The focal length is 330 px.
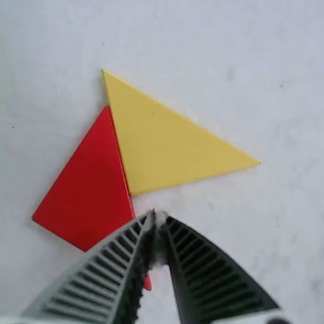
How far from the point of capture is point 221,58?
0.530 feet

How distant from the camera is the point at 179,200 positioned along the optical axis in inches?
6.26

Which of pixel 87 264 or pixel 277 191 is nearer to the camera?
pixel 87 264

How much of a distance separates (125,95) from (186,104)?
3.0cm

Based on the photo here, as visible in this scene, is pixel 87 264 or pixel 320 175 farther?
pixel 320 175

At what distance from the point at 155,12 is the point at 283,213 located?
0.118 metres

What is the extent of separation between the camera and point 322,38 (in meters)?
0.161

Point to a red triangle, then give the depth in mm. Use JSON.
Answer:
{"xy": [87, 186], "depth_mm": 160}

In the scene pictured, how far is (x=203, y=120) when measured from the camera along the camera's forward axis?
160mm

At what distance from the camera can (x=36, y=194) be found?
16.2 centimetres

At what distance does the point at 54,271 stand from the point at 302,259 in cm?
12.0

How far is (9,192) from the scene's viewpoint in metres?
0.163

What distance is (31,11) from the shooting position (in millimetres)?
168

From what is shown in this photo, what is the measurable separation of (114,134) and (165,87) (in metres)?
0.035

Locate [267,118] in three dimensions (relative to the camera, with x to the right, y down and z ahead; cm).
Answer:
(5.2, -2.1, 15.9)

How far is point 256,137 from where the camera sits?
0.159 meters

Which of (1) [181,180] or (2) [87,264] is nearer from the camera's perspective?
(2) [87,264]

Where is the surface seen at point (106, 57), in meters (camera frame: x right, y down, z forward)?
(-0.028, -0.052, 0.165)
